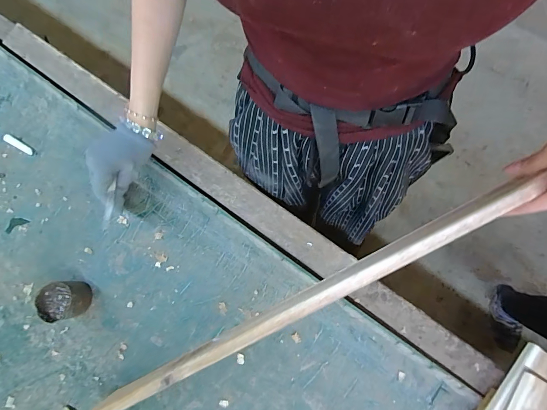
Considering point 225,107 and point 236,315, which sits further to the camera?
point 225,107

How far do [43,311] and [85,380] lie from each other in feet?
0.38

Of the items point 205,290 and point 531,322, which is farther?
point 531,322

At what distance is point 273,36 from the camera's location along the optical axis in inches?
10.98

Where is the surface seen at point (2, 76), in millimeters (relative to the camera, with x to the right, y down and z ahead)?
(-455, -216, 561)

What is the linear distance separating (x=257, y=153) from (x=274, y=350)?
0.28 m

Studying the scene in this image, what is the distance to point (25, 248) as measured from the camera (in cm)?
51.2

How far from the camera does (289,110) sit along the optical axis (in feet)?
1.17

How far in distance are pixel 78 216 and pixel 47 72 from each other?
26.4 cm

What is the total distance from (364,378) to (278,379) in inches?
4.78

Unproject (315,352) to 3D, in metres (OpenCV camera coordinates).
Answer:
(0.061, 0.213, 0.465)

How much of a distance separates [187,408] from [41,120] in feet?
1.67

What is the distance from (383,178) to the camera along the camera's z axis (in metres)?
0.42

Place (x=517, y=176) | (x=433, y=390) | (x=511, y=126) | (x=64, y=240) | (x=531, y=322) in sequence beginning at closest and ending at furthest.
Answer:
(x=517, y=176)
(x=433, y=390)
(x=64, y=240)
(x=531, y=322)
(x=511, y=126)

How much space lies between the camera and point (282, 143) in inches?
16.18

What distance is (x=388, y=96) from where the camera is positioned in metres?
0.31

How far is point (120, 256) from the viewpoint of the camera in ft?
1.66

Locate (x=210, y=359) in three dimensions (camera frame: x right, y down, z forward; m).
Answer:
(-0.070, 0.172, 0.363)

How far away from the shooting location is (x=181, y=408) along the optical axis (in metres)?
0.46

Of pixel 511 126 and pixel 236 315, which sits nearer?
pixel 236 315

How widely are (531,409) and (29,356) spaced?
0.68m

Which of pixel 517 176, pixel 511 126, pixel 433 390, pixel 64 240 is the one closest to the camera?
pixel 517 176

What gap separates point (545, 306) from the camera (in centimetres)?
90.6
